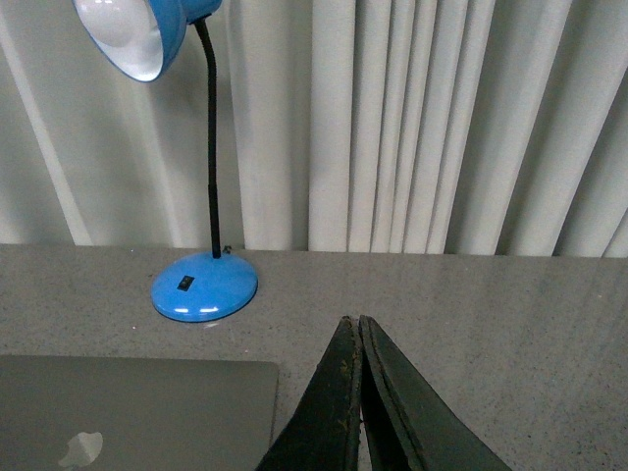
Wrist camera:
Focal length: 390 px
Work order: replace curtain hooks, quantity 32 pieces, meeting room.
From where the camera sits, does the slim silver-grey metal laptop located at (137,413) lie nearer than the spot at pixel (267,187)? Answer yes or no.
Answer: Yes.
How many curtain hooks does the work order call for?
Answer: 32 pieces
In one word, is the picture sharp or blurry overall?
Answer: Sharp
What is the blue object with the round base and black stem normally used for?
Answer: Lighting a desk
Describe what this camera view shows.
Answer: A blue desk lamp with a black stem stands on a grey speckled tabletop in front of pale, pleated curtains. A flat grey laptop with a light logo lies closed at the lower left. Dark gripper fingers reach in from the bottom edge.
